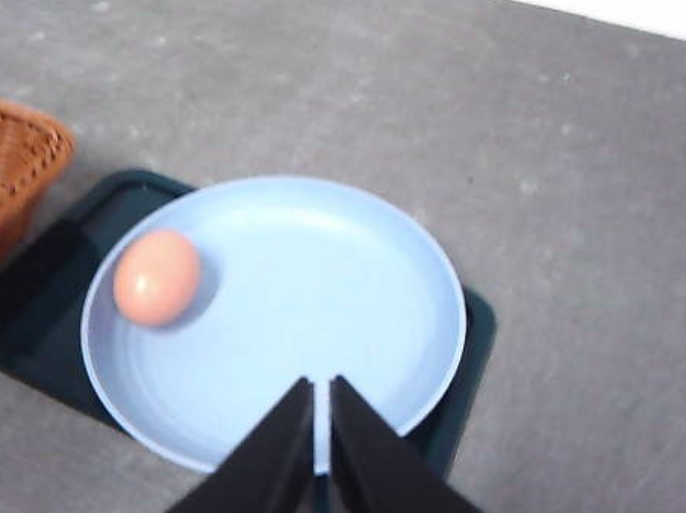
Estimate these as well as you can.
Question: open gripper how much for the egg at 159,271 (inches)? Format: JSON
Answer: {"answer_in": 1.7}

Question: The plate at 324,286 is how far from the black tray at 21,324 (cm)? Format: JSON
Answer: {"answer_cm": 16.8}

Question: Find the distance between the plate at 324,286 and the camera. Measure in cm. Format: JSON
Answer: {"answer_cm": 39.7}

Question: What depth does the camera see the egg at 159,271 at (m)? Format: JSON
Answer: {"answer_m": 0.358}

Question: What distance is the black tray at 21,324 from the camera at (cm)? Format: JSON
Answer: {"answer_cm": 37.5}

